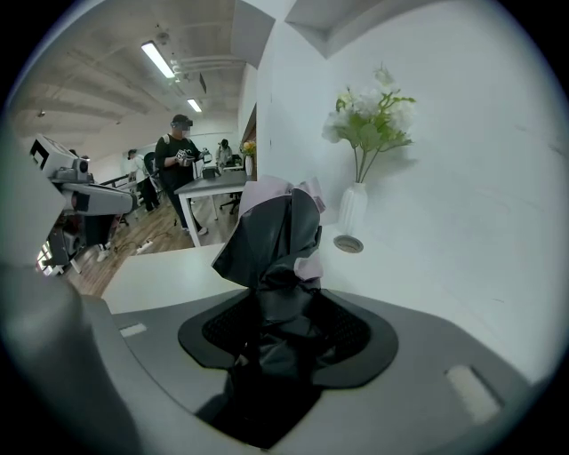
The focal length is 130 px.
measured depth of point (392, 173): 0.23 m
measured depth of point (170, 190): 1.35 m
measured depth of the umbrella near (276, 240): 0.10 m
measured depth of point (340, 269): 0.22 m
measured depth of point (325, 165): 0.43 m
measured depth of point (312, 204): 0.12 m
